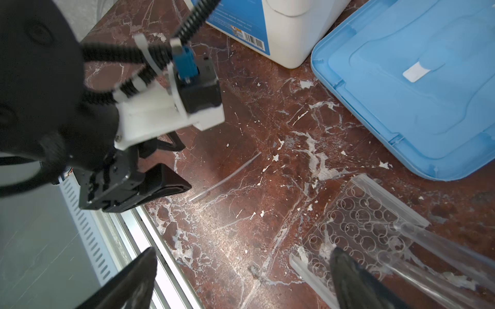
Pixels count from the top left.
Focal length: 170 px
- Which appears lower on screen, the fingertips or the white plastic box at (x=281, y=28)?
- The fingertips are lower in the picture.
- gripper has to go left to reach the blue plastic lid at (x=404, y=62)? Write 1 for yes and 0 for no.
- 0
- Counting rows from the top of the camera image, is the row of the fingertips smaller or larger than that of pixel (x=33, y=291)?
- The row number is smaller for the fingertips.
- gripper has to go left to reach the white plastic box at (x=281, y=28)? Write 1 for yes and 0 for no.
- 0
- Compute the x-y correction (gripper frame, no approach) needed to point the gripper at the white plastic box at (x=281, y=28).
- You'd move 6 centimeters right and 12 centimeters up.
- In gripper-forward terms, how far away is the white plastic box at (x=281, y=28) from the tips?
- The white plastic box at (x=281, y=28): 21 centimeters.
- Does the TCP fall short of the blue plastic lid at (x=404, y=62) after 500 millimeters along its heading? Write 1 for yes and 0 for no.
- 0
